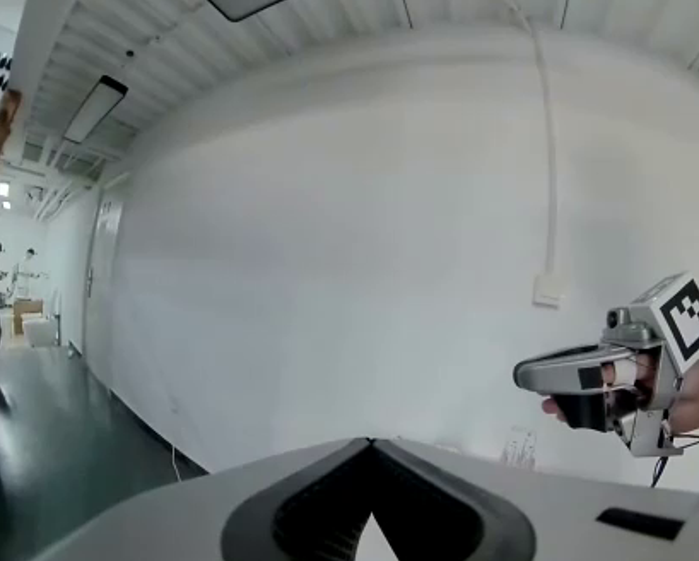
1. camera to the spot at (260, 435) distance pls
107.6 cm
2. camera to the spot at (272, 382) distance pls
107.5 cm
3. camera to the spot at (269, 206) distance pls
120.3 cm
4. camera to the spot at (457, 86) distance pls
90.5 cm
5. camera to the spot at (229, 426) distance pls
116.4 cm
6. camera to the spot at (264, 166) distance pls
125.9 cm
